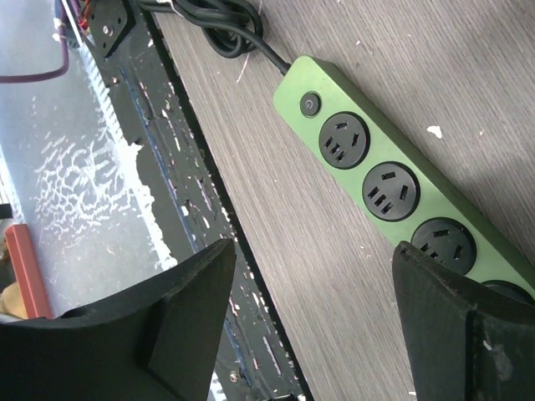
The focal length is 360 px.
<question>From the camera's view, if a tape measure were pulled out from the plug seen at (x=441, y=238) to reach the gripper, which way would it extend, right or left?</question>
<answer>left</answer>
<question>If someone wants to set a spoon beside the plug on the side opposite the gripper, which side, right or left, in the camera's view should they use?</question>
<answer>right</answer>
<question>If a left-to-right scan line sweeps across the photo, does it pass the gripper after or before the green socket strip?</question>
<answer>before</answer>
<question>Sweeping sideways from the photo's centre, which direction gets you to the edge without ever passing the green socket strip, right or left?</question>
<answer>left</answer>
